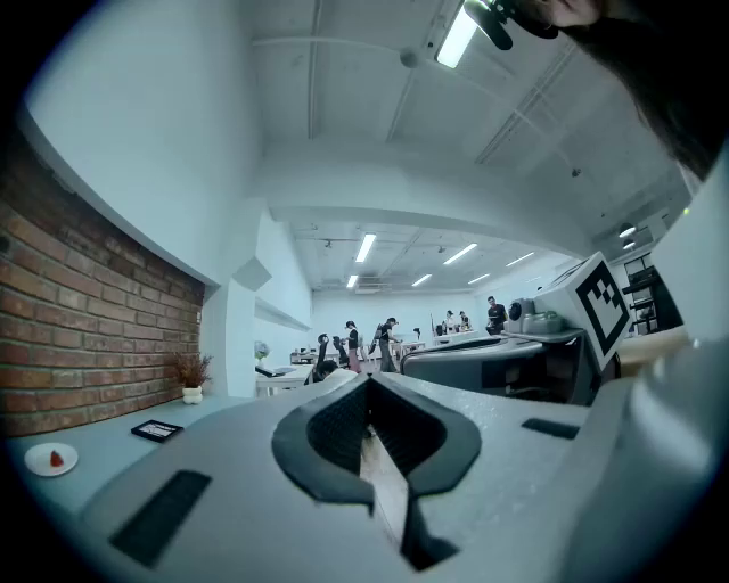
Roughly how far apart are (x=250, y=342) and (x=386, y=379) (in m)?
1.44

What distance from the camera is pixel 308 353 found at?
123.92 inches

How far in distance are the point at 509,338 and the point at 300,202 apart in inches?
62.77

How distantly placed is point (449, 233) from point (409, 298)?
83.84 inches

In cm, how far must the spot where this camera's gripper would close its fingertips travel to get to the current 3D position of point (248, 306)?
142.4

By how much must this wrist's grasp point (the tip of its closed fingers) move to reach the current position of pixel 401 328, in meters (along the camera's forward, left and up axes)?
(4.469, -0.958, -0.991)

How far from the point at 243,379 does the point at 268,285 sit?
1.10m

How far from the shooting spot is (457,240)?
11.504ft

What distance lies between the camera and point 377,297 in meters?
4.76

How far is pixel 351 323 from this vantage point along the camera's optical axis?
4.45m

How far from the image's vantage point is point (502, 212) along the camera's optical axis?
71.20 inches

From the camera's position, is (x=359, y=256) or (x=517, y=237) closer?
(x=517, y=237)

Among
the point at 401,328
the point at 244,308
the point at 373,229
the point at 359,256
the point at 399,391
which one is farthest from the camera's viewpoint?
the point at 401,328

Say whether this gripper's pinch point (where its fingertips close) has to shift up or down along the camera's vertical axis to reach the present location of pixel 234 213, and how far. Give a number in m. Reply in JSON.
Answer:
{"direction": "up", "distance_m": 0.625}

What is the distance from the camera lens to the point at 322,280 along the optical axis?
4.90 metres

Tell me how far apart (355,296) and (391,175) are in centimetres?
345.8

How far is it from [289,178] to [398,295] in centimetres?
398.5

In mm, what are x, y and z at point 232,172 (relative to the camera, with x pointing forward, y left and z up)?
(911, 959, 852)

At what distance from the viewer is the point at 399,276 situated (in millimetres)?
4838

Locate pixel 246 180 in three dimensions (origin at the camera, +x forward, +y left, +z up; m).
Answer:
(1.140, 1.013, 0.934)

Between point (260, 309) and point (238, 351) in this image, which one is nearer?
point (238, 351)

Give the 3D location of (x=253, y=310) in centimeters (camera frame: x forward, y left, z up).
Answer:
(127.2, 93.1, -16.6)

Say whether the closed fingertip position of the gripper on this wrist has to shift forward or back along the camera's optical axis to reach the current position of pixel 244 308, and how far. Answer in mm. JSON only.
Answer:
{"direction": "forward", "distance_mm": 1009}

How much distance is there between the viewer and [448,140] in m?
1.68

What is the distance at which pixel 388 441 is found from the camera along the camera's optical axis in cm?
8.2

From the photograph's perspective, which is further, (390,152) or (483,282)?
(483,282)

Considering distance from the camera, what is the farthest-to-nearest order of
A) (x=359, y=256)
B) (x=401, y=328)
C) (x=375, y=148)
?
(x=401, y=328) > (x=359, y=256) > (x=375, y=148)
